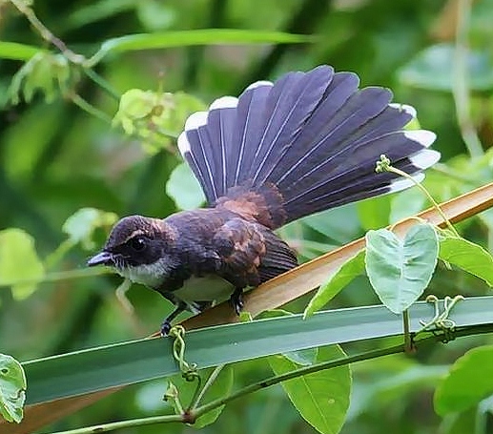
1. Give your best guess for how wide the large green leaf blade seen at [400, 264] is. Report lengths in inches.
approximately 1.4 inches
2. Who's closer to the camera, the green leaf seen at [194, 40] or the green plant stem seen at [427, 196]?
the green plant stem
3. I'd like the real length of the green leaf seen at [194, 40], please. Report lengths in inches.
approximately 4.5 inches
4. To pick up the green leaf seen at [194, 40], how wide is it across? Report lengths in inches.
approximately 0.3 inches
